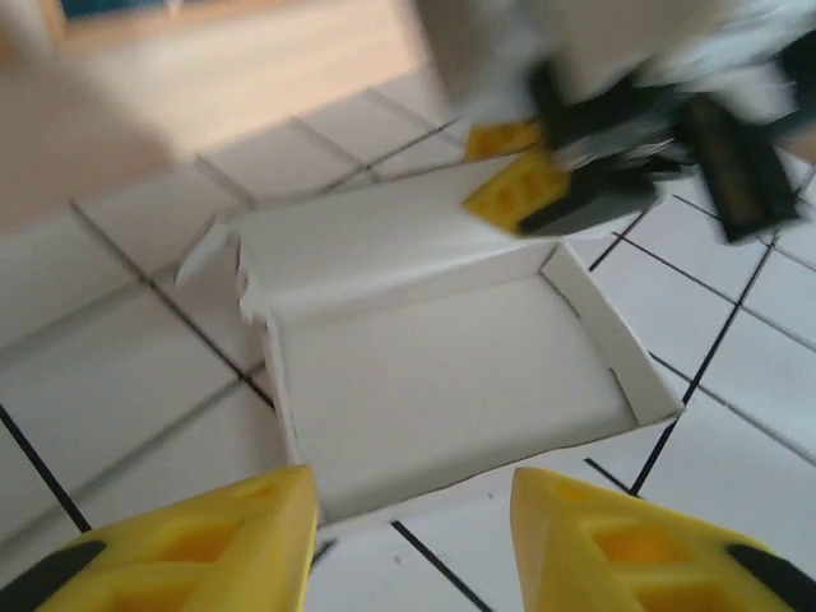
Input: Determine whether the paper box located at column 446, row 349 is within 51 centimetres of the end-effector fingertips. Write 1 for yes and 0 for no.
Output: 1
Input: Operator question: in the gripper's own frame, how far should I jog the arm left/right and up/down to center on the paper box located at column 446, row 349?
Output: 2.3 centimetres to the right and 9.2 centimetres down
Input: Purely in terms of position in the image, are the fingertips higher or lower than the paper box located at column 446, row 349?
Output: lower
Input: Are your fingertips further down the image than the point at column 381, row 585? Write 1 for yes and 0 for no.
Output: 0
